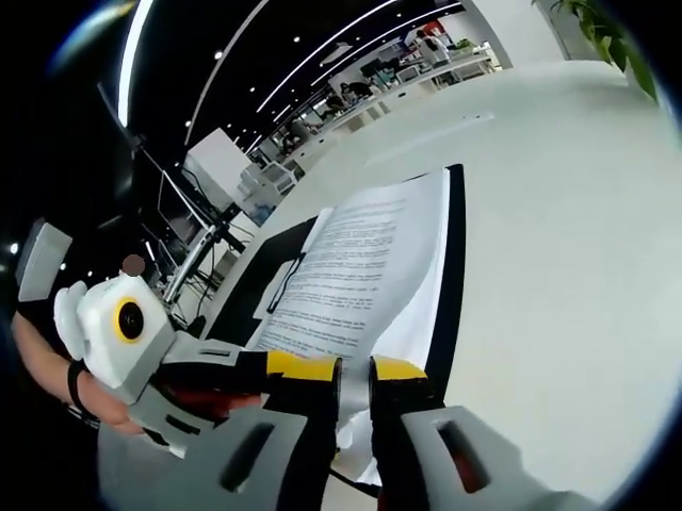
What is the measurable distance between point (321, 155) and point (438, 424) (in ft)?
9.650

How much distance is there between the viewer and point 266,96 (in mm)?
4088

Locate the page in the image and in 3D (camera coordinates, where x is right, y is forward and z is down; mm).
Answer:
(361, 266), at (11, 208, 6)

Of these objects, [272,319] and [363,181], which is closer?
[272,319]

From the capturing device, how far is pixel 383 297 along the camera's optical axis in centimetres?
16.6

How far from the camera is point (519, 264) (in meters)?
0.117

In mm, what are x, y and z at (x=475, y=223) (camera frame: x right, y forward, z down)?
(105, 165, -31)

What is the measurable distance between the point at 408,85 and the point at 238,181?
3600 mm

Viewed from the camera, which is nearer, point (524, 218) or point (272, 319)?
point (524, 218)

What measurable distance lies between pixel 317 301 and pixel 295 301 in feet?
0.118

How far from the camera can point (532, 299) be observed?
98 millimetres

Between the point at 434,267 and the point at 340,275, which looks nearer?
the point at 434,267

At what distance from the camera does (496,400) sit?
78 mm

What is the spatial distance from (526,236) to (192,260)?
27.16 inches

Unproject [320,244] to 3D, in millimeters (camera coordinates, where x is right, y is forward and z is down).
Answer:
(-38, 288, -21)

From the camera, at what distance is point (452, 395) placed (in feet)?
0.315

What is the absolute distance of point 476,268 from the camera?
13.9cm

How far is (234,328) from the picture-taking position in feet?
1.071
